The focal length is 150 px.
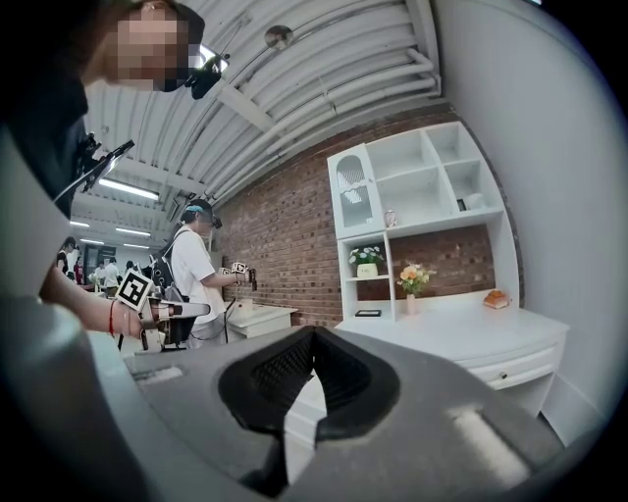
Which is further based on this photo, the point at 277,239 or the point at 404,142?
the point at 277,239

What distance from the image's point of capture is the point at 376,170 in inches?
41.35

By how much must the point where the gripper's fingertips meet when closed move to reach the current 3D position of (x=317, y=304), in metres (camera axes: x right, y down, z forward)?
(0.026, 0.419, 1.189)

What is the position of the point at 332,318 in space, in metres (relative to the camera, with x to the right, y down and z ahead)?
(0.144, 0.567, 1.208)

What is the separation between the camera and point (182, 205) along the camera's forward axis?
2.465 m

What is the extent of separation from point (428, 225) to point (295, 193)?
1.320 meters

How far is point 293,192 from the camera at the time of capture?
159.8cm

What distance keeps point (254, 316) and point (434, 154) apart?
1.710 m

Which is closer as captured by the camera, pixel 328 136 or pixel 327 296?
pixel 327 296

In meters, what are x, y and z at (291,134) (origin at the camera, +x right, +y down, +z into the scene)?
(-0.251, -1.260, 1.338)

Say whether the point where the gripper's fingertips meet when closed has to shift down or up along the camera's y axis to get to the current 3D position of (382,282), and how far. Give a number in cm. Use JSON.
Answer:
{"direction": "down", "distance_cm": 17.3}

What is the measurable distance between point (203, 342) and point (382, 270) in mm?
1254

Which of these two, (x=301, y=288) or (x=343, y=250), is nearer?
(x=343, y=250)

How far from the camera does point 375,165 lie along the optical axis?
103.1cm

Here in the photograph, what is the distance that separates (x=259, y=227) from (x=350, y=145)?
1.432m

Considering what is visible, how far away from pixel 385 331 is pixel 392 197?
89.1 centimetres

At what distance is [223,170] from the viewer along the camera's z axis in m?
2.131

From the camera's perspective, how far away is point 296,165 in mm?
1646

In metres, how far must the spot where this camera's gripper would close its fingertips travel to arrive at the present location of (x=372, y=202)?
0.866

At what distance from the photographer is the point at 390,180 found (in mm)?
816

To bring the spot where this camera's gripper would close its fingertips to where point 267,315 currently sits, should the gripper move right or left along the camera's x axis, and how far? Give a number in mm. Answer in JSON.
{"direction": "left", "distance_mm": 389}

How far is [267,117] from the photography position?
136.6cm

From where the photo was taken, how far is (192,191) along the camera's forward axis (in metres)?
2.252

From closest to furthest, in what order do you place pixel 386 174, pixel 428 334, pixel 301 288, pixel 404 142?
pixel 428 334
pixel 404 142
pixel 386 174
pixel 301 288

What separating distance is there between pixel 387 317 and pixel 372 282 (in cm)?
32.4

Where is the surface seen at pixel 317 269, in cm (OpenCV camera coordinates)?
(1.9, 15.4, 133.6)

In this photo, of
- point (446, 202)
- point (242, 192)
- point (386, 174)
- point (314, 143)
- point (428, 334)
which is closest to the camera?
point (428, 334)
